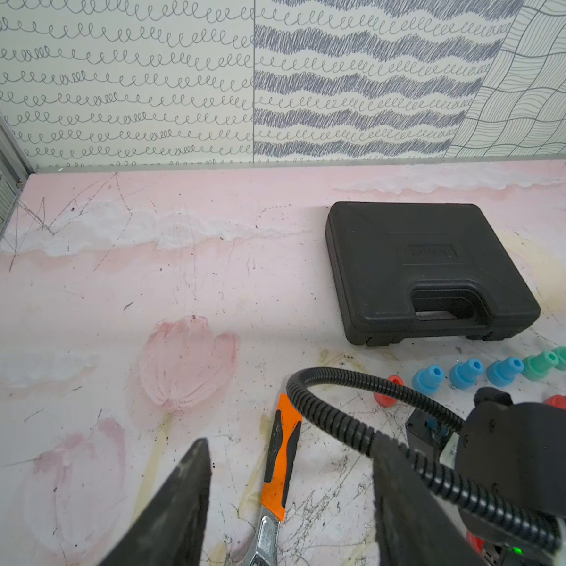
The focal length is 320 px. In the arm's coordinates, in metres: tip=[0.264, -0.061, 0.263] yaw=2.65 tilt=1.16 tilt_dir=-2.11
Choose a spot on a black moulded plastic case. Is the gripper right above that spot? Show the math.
Black moulded plastic case: at (425, 274)
Going straight down, the gripper lands at: (267, 522)
Gap right in the picture ≈ 0.180 m
Gap up in the picture ≈ 0.225 m
Picture right, in the arm's axes = (cos(yaw), sin(yaw)) = (cos(2.65), sin(2.65)) = (-0.882, 0.472)
Picture up, in the arm's axes = (-sin(yaw), cos(yaw)) = (-0.472, -0.882)
Move = gap right × picture right + gap up × picture up = 0.180 × (-0.882, 0.472) + 0.225 × (-0.472, -0.882) = (-0.265, -0.113) m
New position = tip + move = (0.264, -0.061) + (-0.265, -0.113) = (-0.001, -0.174) m
Distance to move = √((-0.265)² + (-0.113)²) = 0.288 m
Lined up (within 0.02 m)? 0.288 ≥ 0.02, so no
